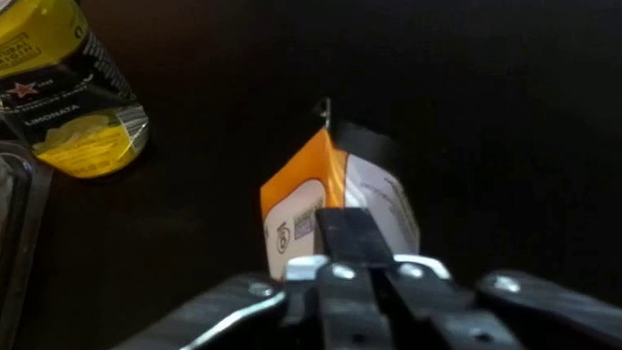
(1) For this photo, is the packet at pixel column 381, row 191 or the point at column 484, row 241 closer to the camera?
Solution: packet at pixel column 381, row 191
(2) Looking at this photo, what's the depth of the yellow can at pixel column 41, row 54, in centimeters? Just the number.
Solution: 23.7
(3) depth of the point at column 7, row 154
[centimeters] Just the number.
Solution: 34.6
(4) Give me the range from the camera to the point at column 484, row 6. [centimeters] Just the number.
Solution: 36.4
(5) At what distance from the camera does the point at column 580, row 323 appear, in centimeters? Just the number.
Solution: 11.3
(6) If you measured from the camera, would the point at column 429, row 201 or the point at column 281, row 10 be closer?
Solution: point at column 429, row 201
